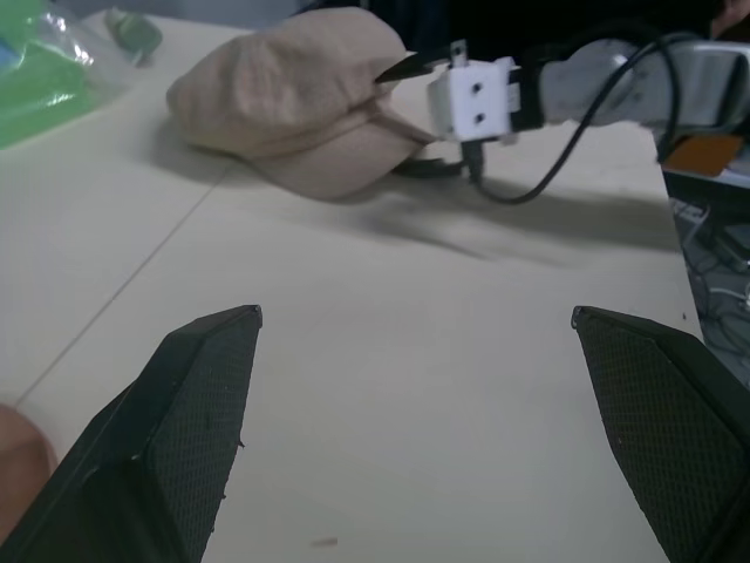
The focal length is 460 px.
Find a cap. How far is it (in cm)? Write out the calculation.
Location: (287, 99)
Opposite edges: (269, 29), (331, 199)
Span in pixels = sqrt((331 - 269)**2 + (199 - 29)**2) = 181 px
Actual span ~ 14.8 cm
Distance from the camera = focal length * actual span / span in pixels = 460 * 14.8 / 181 = 37.6 cm
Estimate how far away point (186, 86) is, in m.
0.391
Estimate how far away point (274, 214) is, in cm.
38.8
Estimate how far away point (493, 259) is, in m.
0.356
